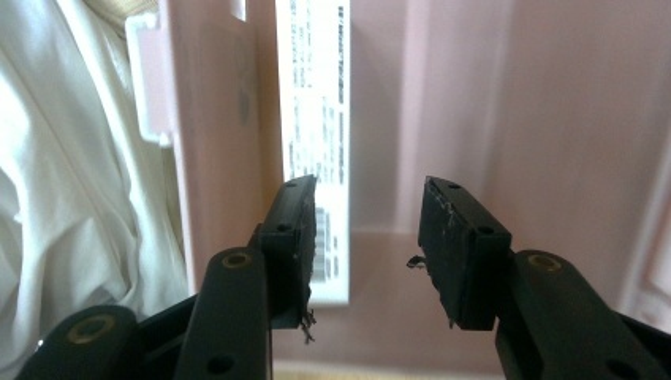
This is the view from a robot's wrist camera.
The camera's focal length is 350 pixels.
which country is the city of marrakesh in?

marrakesh is in morocco.

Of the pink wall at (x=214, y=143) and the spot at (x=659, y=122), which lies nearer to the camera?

That would be the pink wall at (x=214, y=143).

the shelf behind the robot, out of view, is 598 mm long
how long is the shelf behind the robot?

the shelf behind the robot is 598 mm long.

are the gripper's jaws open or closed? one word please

open

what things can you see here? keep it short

a pink bin, a white box with printing, white cloth and black gripper jaws

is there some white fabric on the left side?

yes, there is

